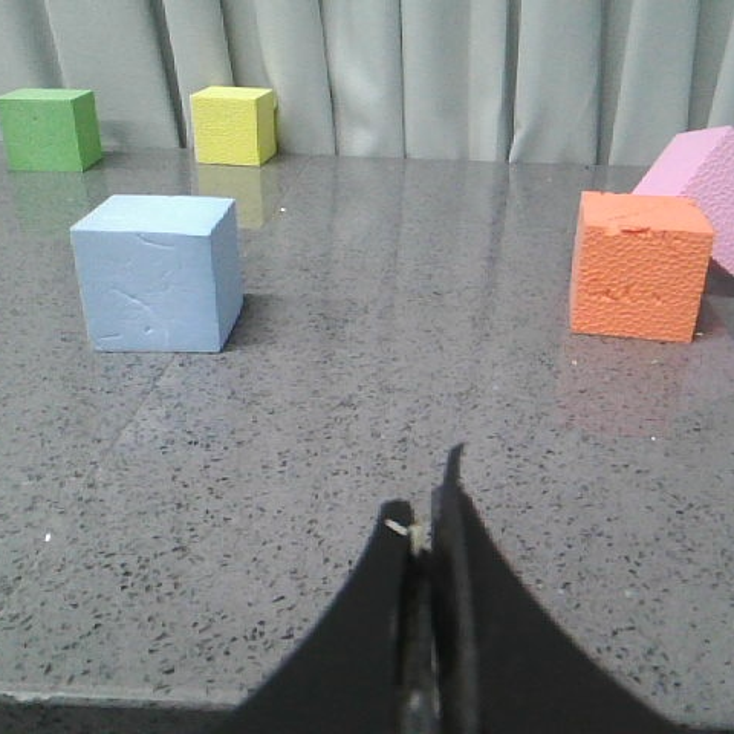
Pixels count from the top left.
how far r the fingers from the block located at (159, 274)
Answer in metres. Number only. 0.260
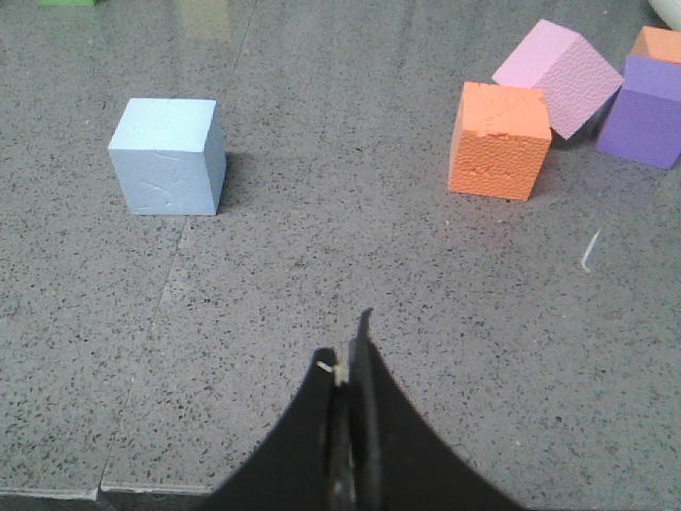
how far r the fingers from the block located at (554, 61)
Answer in metres. Number only. 0.357
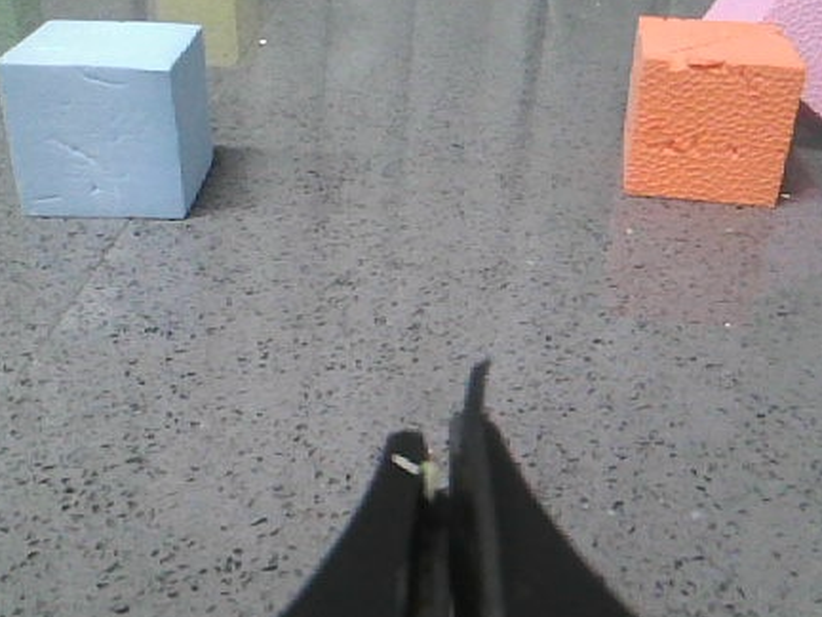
how far r the fingers from the block located at (105, 111)
Answer in metres. Number only. 0.260
